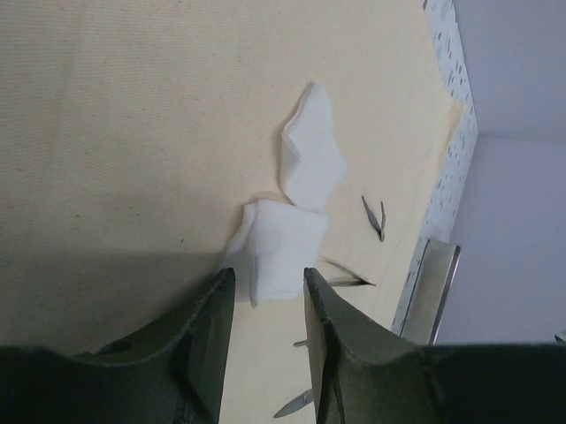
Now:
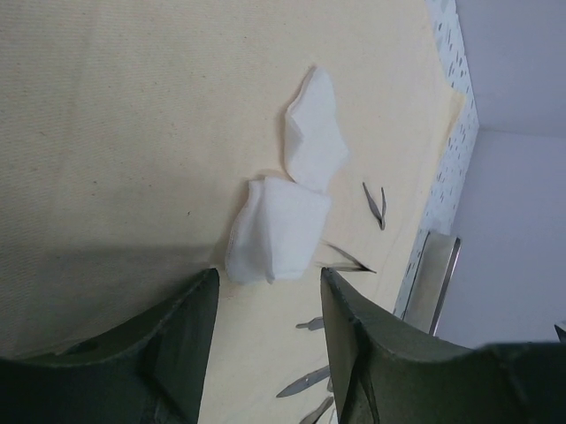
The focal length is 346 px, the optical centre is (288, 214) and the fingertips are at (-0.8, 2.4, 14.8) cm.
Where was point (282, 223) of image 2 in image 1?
[277, 246]
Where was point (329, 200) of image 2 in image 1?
[326, 218]
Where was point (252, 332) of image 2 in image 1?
[247, 354]
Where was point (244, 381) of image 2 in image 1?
[240, 404]
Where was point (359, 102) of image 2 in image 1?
[358, 115]
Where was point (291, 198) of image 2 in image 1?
[286, 220]
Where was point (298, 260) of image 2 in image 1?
[292, 280]
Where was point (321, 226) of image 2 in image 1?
[318, 245]
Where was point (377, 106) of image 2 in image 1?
[376, 119]
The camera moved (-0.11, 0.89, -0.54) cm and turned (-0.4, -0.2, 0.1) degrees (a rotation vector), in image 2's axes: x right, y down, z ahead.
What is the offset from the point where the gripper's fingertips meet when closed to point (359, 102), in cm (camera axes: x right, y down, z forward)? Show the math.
Same point in image 1: (358, 115)
Lens distortion: small, but the parallax is too slight for a reliable depth
Estimated depth ≈ 22.8 cm
Right of the camera = (x − centre x) × depth / focal length = (359 − 288) × 22.8 / 346 = 4.7 cm
Down from the camera = (y − centre y) × depth / focal length = (102 − 214) × 22.8 / 346 = -7.4 cm
Offset = (right, down, depth) − fingertips = (4.7, -7.4, 22.8) − (-0.8, 2.4, 14.8) = (5.5, -9.8, 8.0) cm
Is that point where the fingertips would close? no
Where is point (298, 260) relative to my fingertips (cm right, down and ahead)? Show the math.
Same point in image 1: (292, 280)
Lens distortion: small
With the camera's turn undone = (292, 280) rotated by (0.4, 0.2, -0.1) degrees = (293, 277)
Disparity in y = 277 − 260 = 17 px
Pixels from centre = 277 − 214 = 63 px
Depth = (focal length × move down − pixels from centre × move ahead) / disparity = (346 × 0.89 − 63 × (-0.54)) / 17 = (307.94 − (-34.02)) / 17 = 341.96 / 17 = 20.1 cm
Right of the camera = (x − centre x) × depth / focal length = (298 − 288) × 20.1 / 346 = 0.6 cm
Down from the camera = (y − centre y) × depth / focal length = (260 − 214) × 20.1 / 346 = 2.7 cm
Offset = (right, down, depth) − fingertips = (0.6, 2.7, 20.1) − (-0.8, 2.4, 14.8) = (1.4, 0.3, 5.3) cm
Is that point where the fingertips would close? no
